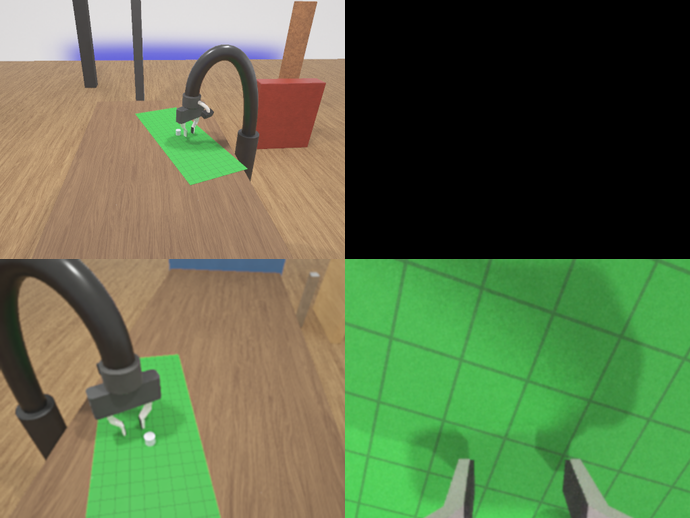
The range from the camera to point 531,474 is 14.1 cm.
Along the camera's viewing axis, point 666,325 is 12.3 cm out.
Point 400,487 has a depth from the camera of 13.9 cm.
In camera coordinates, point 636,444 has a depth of 13.9 cm.
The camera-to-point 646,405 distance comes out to 13.3 cm.
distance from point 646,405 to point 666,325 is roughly 3.1 cm
